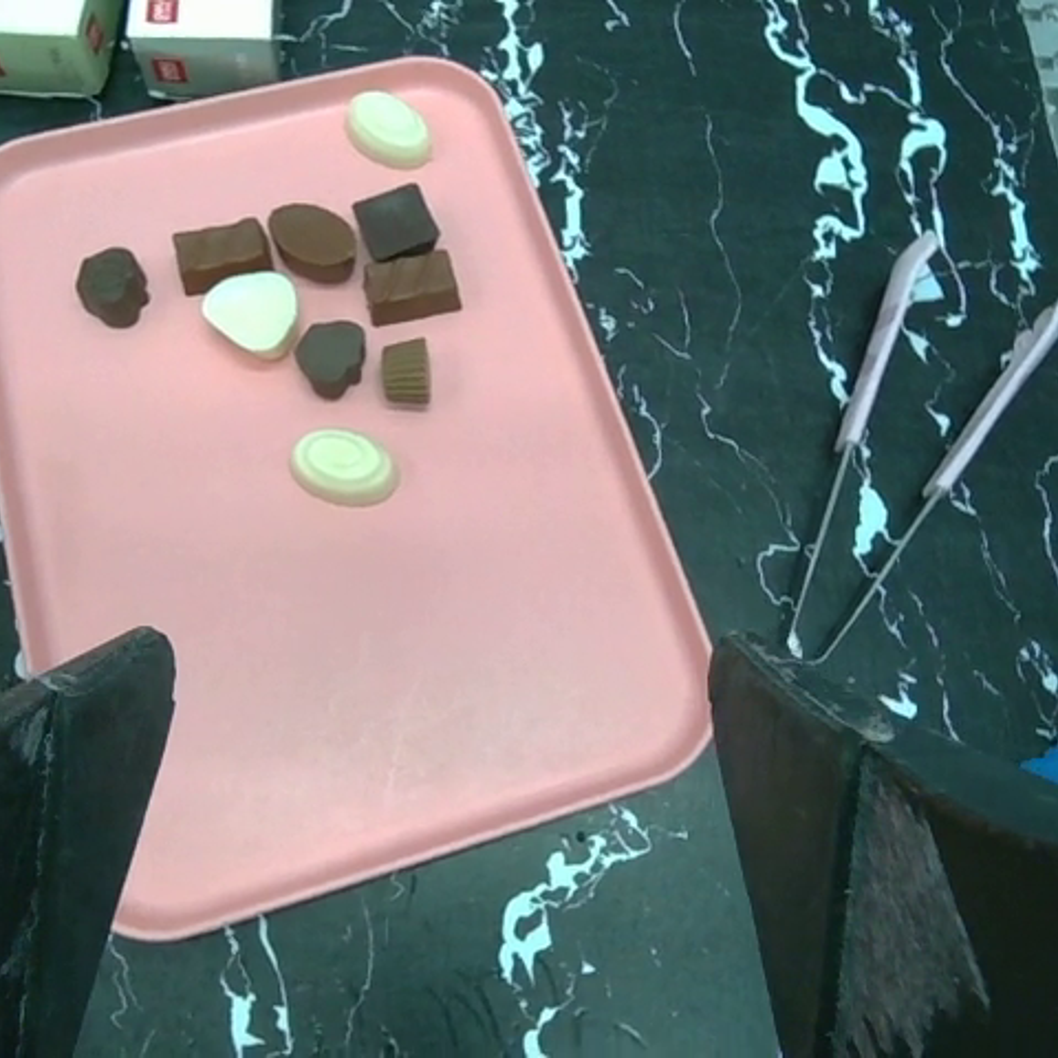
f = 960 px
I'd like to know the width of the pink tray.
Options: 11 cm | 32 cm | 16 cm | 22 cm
22 cm

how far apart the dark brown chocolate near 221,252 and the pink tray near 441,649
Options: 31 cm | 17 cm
17 cm

